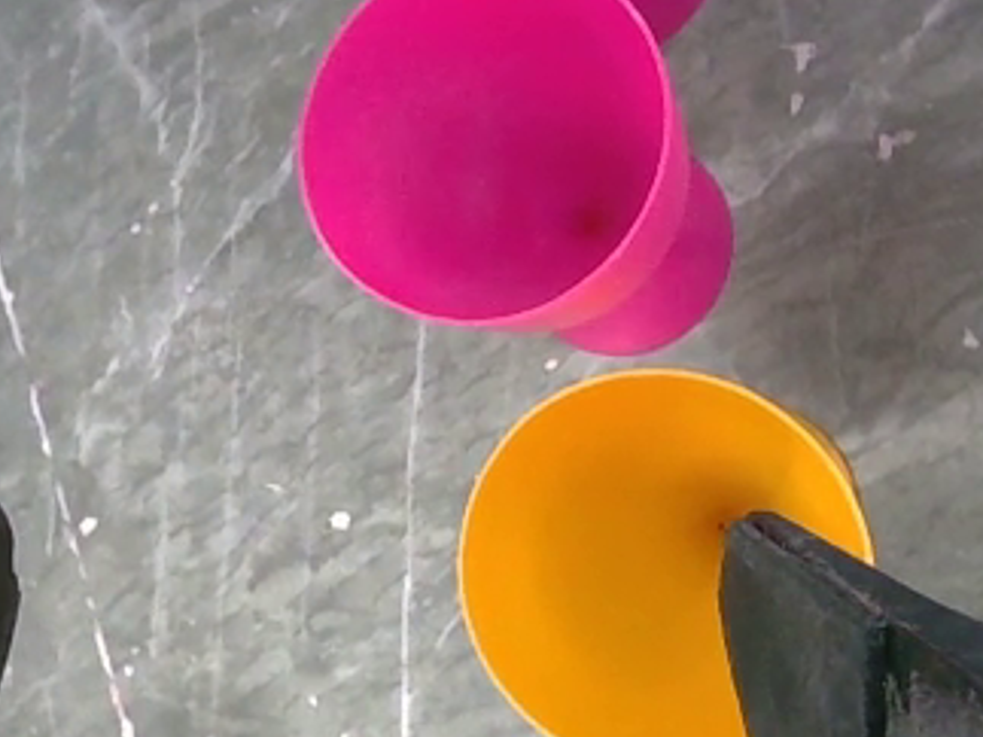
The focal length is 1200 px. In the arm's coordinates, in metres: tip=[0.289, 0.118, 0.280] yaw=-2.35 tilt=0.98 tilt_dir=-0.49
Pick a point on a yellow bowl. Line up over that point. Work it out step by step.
Yellow bowl: at (610, 497)
Spot straight below the gripper: (633, 486)
Error right in the image: about -0.005 m
Error up in the image: about -0.004 m
Image right, in the arm's axes = (cos(yaw), sin(yaw)) = (cos(-2.35), sin(-2.35)) = (-0.703, -0.711)
Image up, in the arm's axes = (-sin(yaw), cos(yaw)) = (0.711, -0.703)
Move = error right * image right + error up * image up = -0.005 * (-0.703, -0.711) + (-0.004) * (0.711, -0.703) = (0.001, 0.006) m
Target = tip + move = (0.289, 0.118) + (0.001, 0.006) = (0.290, 0.124) m
Distance to move = sqrt(0.001^2 + 0.006^2) = 0.006 m
Lined up before the move (within 0.02 m)? 0.006 < 0.02, so yes
